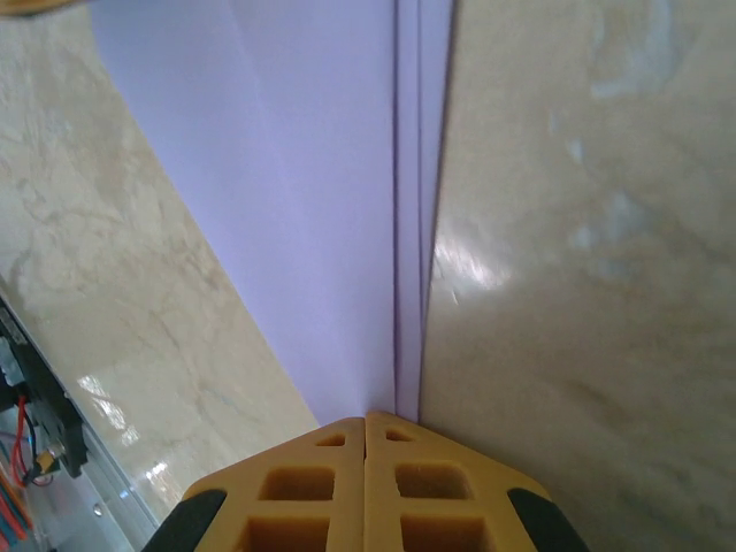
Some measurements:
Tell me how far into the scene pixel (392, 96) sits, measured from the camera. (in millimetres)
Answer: The camera is 66 millimetres from pixel (392, 96).
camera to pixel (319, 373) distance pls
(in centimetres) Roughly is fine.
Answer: Maybe 10 centimetres.
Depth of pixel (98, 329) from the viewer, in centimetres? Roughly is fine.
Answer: The camera is 20 centimetres from pixel (98, 329).
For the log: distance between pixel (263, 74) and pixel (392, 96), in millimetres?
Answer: They're about 30 millimetres apart.
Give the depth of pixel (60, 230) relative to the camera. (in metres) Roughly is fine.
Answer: That's 0.20 metres.
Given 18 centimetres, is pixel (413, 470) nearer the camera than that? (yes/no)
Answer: yes
